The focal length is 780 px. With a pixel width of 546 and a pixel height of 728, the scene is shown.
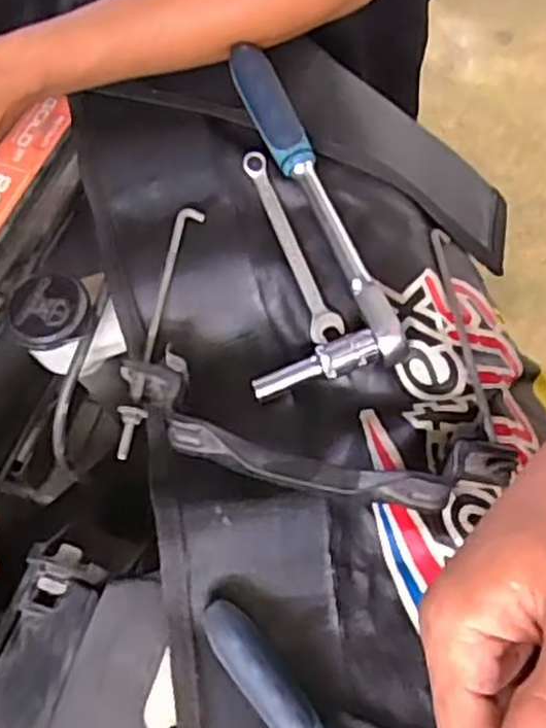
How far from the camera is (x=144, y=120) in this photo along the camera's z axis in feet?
1.730

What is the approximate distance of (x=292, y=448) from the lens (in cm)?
45.8

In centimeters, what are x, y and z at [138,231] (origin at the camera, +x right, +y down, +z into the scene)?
(-8.6, -8.8, 49.6)

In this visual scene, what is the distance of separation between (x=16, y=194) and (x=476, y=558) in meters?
0.419

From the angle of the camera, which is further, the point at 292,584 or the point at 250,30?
the point at 250,30

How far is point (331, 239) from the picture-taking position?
48.4cm

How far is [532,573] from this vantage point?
0.906 ft

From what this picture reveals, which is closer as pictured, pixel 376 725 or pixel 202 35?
pixel 376 725

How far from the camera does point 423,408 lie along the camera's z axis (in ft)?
1.546

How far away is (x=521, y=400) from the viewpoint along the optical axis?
0.511 metres

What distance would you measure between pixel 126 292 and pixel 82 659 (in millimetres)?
200

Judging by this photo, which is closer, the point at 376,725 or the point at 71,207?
the point at 376,725

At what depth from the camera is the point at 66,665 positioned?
411 mm

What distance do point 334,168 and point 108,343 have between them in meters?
0.188

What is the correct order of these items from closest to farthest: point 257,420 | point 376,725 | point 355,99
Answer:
point 376,725
point 257,420
point 355,99

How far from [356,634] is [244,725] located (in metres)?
0.071

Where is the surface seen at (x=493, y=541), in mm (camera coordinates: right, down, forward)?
(79, 61, 288)

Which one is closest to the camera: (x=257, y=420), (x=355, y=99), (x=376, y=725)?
(x=376, y=725)

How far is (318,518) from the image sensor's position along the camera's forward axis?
43.1cm

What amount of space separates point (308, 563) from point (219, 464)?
72mm

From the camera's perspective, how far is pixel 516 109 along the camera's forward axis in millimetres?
1962

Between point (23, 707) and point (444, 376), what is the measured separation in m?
0.282

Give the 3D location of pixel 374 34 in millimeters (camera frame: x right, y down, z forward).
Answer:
(95, -311, 689)
